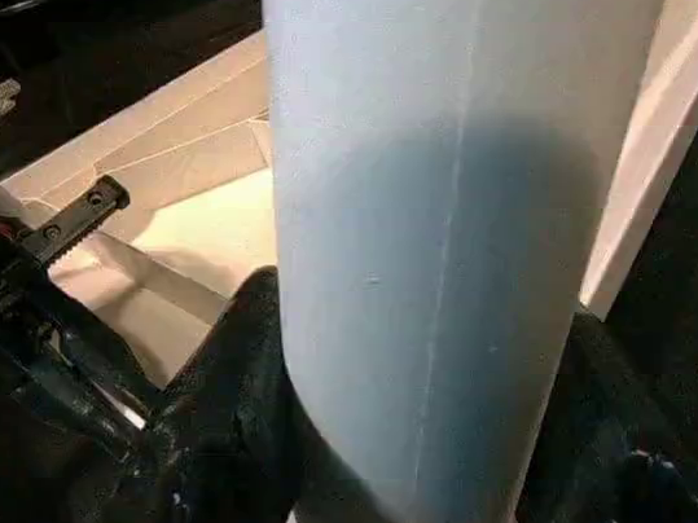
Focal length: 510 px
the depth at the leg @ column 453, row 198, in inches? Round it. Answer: 2 in
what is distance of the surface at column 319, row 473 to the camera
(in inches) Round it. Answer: 3 in
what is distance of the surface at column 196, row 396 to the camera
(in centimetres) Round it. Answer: 6 cm
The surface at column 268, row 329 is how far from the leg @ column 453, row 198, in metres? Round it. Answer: 0.04 m
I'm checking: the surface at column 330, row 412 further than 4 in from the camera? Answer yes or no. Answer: No
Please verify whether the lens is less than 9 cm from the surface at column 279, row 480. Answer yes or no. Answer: Yes
